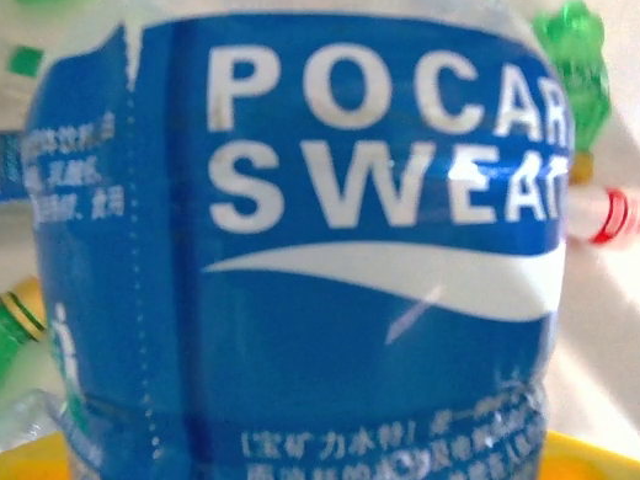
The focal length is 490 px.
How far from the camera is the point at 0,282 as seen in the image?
273 mm

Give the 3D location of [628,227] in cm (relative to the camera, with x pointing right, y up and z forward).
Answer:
(23.4, 1.0, 37.9)

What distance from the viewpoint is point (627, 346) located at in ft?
1.298

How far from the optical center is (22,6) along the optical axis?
33.2cm

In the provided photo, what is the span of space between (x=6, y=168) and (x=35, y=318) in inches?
3.11

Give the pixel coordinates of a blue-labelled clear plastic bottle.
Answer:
(305, 266)

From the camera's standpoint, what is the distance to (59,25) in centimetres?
33.6

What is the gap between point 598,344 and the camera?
38.8 cm

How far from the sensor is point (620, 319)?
0.402 m

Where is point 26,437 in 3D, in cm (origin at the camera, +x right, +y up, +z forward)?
(-14.3, -9.6, 22.3)

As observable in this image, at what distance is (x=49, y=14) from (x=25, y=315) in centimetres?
22.9

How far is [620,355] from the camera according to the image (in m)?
0.391

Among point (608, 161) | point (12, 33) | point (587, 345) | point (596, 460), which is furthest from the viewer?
point (608, 161)

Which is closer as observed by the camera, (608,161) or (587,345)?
(587,345)

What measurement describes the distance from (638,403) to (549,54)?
287mm

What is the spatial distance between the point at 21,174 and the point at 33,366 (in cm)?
10.0

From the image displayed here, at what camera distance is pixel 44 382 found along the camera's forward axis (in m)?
0.238

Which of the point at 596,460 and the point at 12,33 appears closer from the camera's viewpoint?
the point at 596,460
